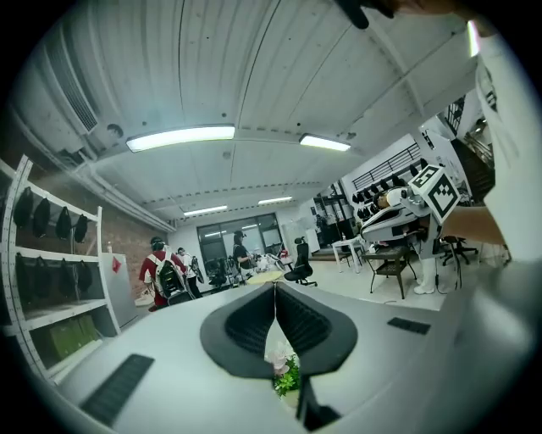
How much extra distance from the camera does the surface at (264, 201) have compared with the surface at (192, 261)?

3.0 feet

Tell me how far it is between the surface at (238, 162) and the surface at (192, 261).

9.9 feet

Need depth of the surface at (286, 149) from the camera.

7.9 feet

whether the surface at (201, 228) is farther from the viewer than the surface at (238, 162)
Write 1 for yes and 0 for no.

1

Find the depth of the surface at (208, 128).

3.6 feet

